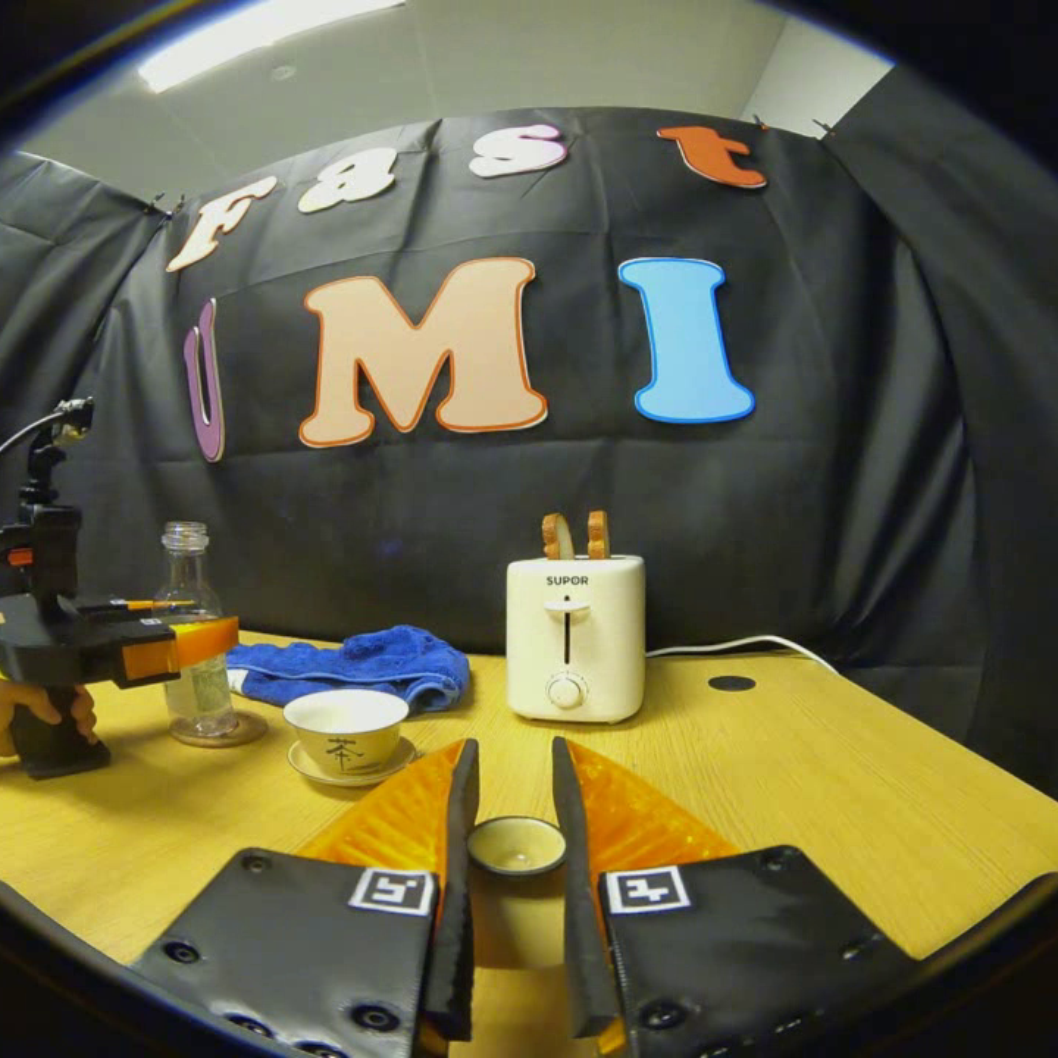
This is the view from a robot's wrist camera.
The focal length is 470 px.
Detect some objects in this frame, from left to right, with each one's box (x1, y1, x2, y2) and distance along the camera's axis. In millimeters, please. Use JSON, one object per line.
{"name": "colorful letter cutout", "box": [184, 298, 226, 463], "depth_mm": 652}
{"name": "blue towel", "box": [226, 626, 469, 713], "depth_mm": 465}
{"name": "colorful letter cutout", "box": [300, 257, 548, 447], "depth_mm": 611}
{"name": "white toaster", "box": [505, 555, 645, 723], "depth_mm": 395}
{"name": "colorful letter cutout", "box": [619, 257, 755, 423], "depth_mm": 567}

